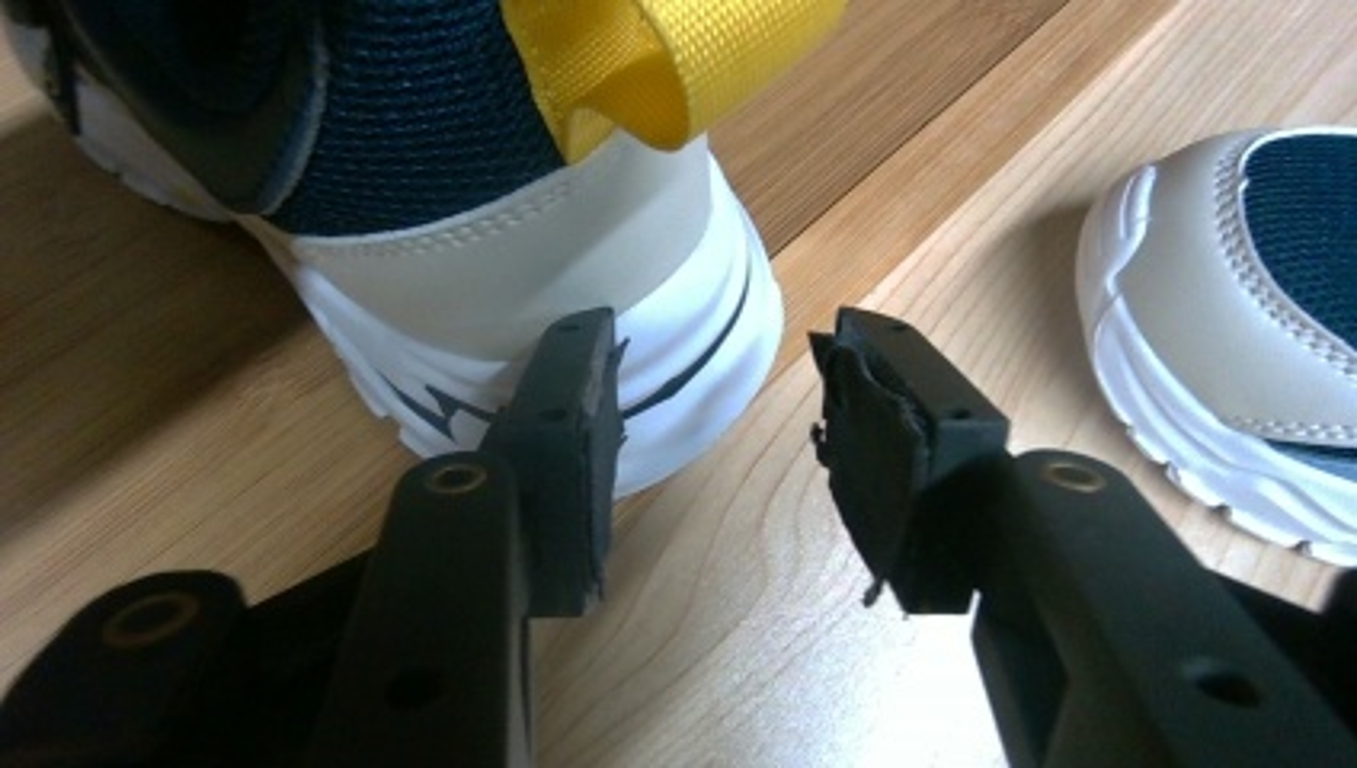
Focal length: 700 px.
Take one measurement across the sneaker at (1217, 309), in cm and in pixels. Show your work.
True span: about 7.6 cm
Opposite edges: (1217, 139), (1217, 504)
Span in the image = 504 - 139 = 365 px
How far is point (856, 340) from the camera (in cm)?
10.0
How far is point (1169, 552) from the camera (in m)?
0.061
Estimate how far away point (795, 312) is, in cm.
16.3
